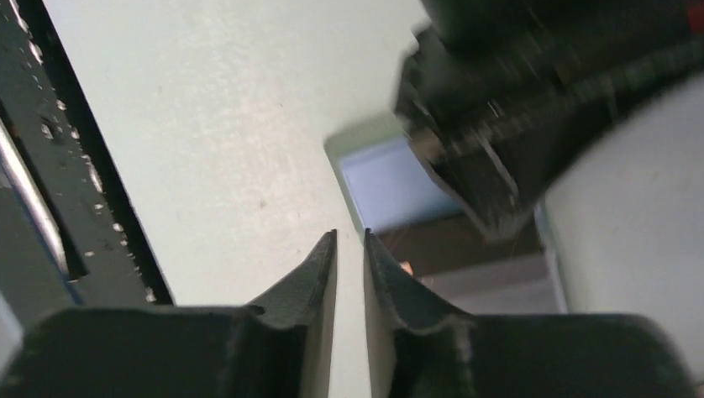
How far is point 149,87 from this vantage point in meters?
0.21

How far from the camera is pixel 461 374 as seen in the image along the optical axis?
36mm

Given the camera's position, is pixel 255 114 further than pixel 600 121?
Yes

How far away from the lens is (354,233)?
216mm

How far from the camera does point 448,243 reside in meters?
0.20

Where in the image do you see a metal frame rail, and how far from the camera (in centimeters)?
(44,164), 22.9 centimeters

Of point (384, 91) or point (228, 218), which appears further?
point (228, 218)

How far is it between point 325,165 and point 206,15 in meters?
0.10

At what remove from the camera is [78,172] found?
0.23 m

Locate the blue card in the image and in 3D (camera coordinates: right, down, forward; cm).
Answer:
(386,185), at (1.9, -0.8, 19.9)

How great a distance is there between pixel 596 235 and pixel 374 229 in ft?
0.40

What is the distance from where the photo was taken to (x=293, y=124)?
0.20 metres

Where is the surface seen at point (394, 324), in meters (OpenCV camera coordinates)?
(0.007, 0.022, 0.064)

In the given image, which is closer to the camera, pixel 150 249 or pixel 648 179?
pixel 648 179

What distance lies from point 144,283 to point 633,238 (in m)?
0.30

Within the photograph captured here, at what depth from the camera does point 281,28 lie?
186 mm

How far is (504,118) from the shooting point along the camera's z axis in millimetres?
110

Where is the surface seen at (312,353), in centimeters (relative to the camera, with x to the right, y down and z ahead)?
(-0.8, 3.1, 7.3)

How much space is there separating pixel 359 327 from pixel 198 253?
0.12 metres
